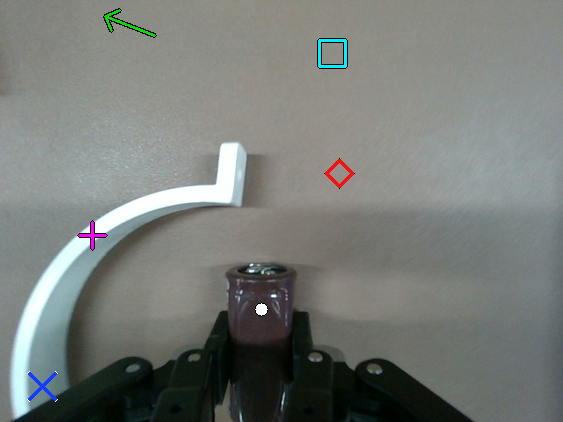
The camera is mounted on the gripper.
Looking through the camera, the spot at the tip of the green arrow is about 16.0cm away.
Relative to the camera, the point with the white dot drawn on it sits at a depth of 13.3cm.
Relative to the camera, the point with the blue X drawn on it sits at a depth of 15.1cm.
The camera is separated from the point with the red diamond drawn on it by 16.3cm.
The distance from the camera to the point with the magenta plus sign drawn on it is 14.0cm.
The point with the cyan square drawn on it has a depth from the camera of 16.1cm.
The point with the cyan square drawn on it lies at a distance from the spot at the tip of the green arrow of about 11.0cm.
